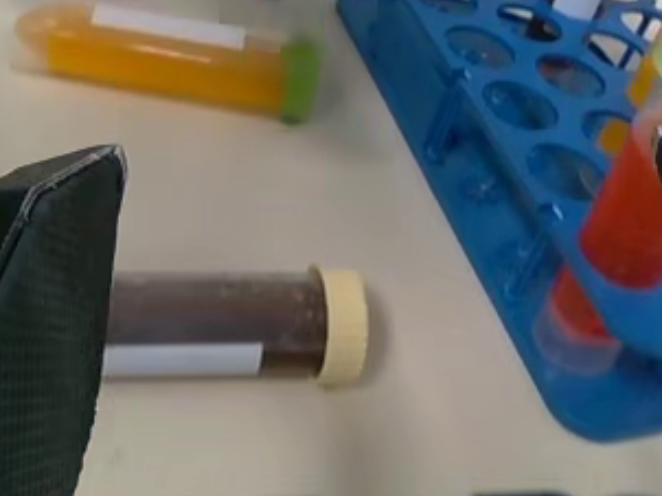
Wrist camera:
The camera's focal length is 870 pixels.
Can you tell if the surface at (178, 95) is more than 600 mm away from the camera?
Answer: no
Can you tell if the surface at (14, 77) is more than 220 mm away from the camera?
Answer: yes
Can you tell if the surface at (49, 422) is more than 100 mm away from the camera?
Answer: no
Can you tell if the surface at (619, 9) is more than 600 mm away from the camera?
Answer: no
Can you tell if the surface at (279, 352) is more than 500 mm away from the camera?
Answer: no
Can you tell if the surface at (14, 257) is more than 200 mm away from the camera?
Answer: no
